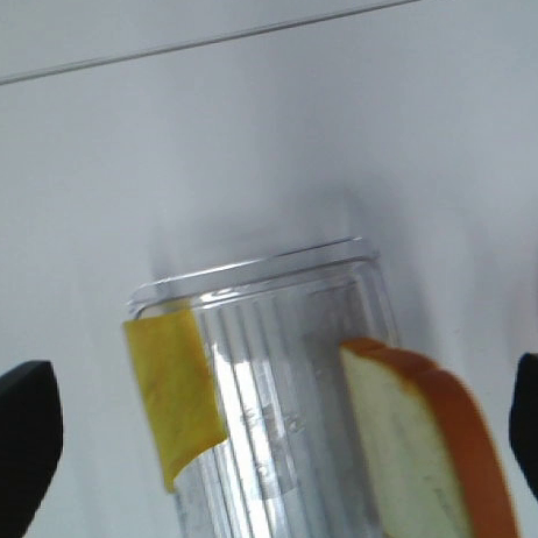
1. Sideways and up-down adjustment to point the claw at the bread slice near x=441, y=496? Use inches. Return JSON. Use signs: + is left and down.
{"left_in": -2.3, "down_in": 3.6}
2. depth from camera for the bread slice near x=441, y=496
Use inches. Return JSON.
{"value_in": 8.5}
